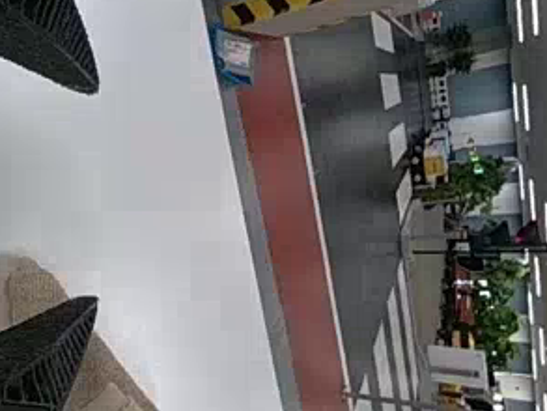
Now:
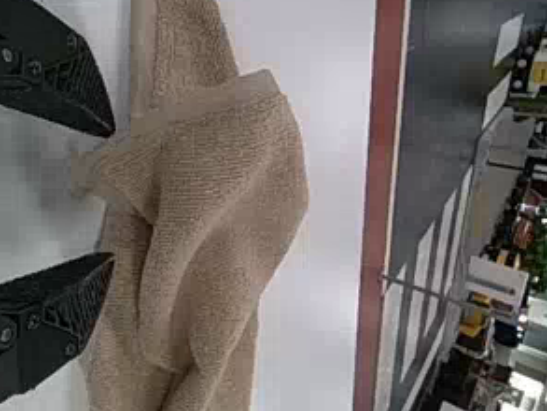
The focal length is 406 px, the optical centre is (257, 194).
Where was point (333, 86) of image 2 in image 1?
[215, 289]
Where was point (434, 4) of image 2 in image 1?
[325, 126]
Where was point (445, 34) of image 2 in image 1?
[343, 152]
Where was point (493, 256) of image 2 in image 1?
[448, 339]
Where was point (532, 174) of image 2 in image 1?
[456, 252]
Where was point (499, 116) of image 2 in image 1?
[411, 208]
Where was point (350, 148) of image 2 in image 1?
[246, 334]
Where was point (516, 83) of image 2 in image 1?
[416, 177]
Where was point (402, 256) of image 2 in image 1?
[360, 368]
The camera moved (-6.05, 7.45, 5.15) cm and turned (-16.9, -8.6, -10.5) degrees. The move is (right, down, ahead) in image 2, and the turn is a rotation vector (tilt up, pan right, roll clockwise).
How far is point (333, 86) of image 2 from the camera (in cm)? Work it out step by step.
In image 1: (215, 289)
Lens distortion: small
With the camera's turn undone = (215, 289) rotated by (16.9, 8.6, 10.5) degrees = (271, 164)
Disparity in y = 164 − 86 = 78 px
Pixels from centre = 164 − 194 = -30 px
Depth = (focal length × move down − pixels from centre × move ahead) / disparity = (406 × 7.45 − (-30) × 5.15) / 78 = (3024.7 − (-154.5)) / 78 = 3179.2 / 78 = 40.8 cm
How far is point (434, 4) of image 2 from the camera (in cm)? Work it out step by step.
In image 1: (325, 126)
Lens distortion: small
With the camera's turn undone = (325, 126) rotated by (16.9, 8.6, 10.5) degrees = (425, 9)
Disparity in x = 425 − 434 = -9 px, too small to triangulate
Depth ≈ 306.5 cm
